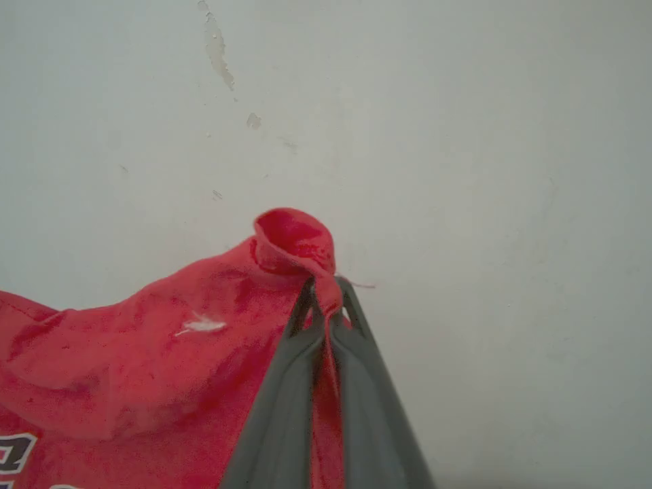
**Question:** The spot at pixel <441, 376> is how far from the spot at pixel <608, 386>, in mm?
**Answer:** 223mm.

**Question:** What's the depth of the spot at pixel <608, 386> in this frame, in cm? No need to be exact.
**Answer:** 44cm.

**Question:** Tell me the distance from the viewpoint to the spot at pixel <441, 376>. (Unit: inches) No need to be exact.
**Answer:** 19in.

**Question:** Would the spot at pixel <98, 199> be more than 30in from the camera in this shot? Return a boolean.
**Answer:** False

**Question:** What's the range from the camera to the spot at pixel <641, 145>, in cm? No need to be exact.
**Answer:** 34cm.

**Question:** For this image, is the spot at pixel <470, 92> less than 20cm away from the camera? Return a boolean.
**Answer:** False

